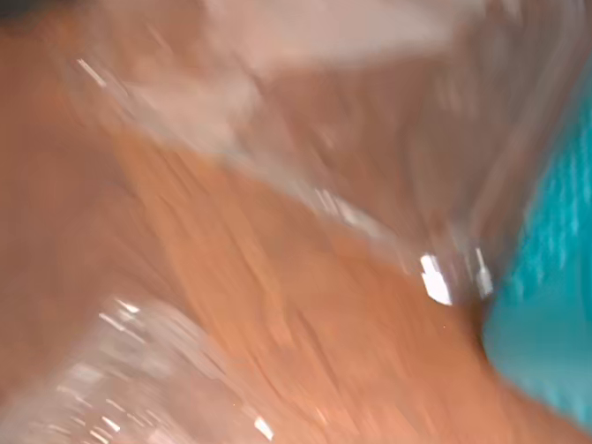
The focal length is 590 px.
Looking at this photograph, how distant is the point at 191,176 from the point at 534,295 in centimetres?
11.9

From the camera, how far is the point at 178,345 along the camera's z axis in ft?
0.64

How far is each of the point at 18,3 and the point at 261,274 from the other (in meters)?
0.12

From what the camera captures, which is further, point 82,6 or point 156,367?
point 82,6

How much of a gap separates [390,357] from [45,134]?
14.3 centimetres

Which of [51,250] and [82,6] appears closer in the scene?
[51,250]

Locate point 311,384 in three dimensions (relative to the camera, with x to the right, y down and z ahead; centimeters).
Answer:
(0.5, 5.4, 20.5)

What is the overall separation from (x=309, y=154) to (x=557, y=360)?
0.11m

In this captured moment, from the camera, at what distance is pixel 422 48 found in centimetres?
25.6

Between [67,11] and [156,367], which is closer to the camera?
[156,367]

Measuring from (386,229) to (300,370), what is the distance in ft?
0.20

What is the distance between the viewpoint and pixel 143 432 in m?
0.18

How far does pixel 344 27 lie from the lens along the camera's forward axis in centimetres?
24.9

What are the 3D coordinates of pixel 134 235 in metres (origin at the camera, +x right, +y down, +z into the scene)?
(-0.057, 0.005, 0.203)

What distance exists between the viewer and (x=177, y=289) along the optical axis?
20.2 cm

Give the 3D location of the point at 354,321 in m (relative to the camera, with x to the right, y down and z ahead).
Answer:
(0.020, 0.035, 0.216)

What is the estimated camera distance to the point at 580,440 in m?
0.23

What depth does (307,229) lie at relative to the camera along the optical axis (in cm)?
22.1

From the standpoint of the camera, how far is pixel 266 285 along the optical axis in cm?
21.1

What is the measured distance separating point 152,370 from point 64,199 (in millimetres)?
63

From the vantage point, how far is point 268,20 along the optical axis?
24.1 centimetres
